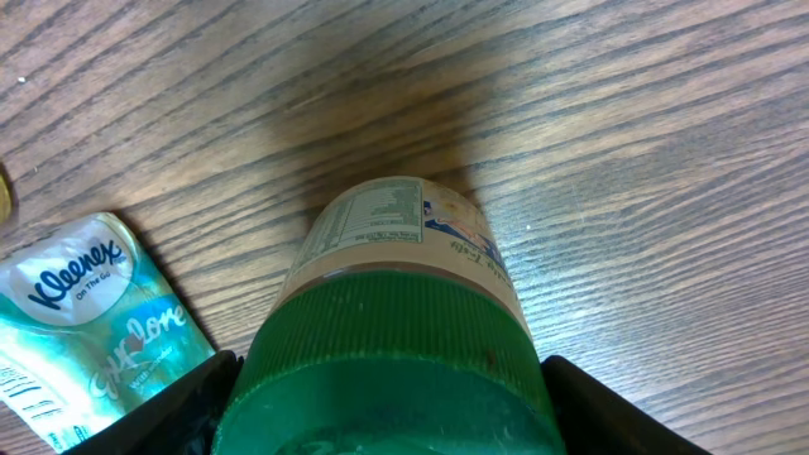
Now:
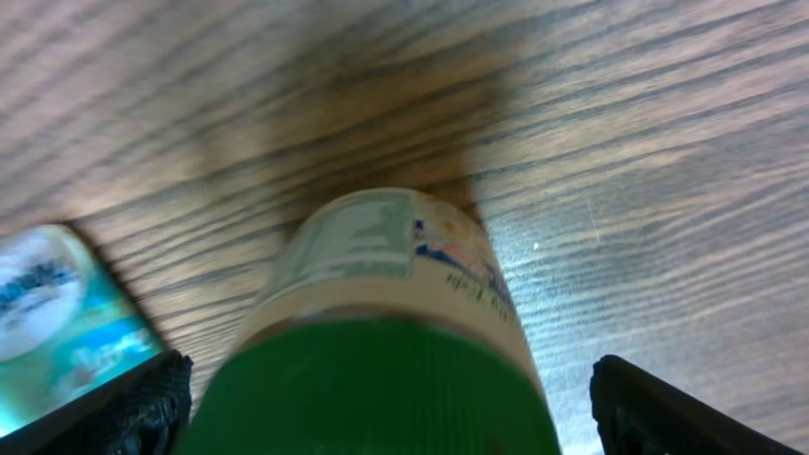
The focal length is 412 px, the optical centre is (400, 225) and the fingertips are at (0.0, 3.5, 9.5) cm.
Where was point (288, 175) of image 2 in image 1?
[312, 166]
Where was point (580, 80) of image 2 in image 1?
[564, 81]
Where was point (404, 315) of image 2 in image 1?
[418, 269]
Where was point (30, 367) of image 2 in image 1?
[94, 333]
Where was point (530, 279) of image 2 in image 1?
[523, 258]
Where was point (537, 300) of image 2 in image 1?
[530, 276]
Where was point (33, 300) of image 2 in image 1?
[96, 275]
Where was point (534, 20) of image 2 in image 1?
[523, 31]
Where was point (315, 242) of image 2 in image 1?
[341, 218]
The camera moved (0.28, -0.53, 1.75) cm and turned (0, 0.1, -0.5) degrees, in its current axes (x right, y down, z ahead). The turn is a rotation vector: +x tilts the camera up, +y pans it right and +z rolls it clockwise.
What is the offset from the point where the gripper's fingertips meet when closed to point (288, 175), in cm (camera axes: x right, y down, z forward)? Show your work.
In image 1: (312, 166)
Lens distortion: small
Corrected for the turn = (312, 166) rotated by (0, -0.1, 0.5) degrees = (312, 165)
Parallax in x = 312 - 288 = 24 px
Pixels from centre = 312 - 400 = -88 px
Depth = (focal length * move right - pixels from centre * move ahead) / parallax = (412 * 0.28 - (-88) * 1.75) / 24 = (115.36 - (-154)) / 24 = 269.36 / 24 = 11.2 cm
Right of the camera = (x - centre x) * depth / focal length = (288 - 400) * 11.2 / 412 = -3.0 cm
Down from the camera = (y - centre y) * depth / focal length = (175 - 225) * 11.2 / 412 = -1.4 cm
From the fingertips = (right, down, depth) - fingertips = (-3.0, -1.4, 11.2) - (0.0, 3.5, 9.5) = (-3.0, -4.9, 1.7) cm
Between the fingers? no
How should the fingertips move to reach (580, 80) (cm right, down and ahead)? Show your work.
In image 1: (564, 81)
Lens distortion: small
Corrected for the turn = (564, 81) rotated by (0, -0.1, 0.5) degrees = (564, 83)
Parallax in x = 564 - 580 = -16 px
Pixels from centre = 564 - 400 = 164 px
Depth = (focal length * move right - pixels from centre * move ahead) / parallax = (412 * 0.28 - 164 * 1.75) / (-16) = (115.36 - 287) / (-16) = -171.64 / (-16) = 10.7 cm
Right of the camera = (x - centre x) * depth / focal length = (580 - 400) * 10.7 / 412 = 4.7 cm
Down from the camera = (y - centre y) * depth / focal length = (80 - 225) * 10.7 / 412 = -3.8 cm
From the fingertips = (right, down, depth) - fingertips = (4.7, -3.8, 10.7) - (0.0, 3.5, 9.5) = (4.7, -7.3, 1.2) cm
Between the fingers? no
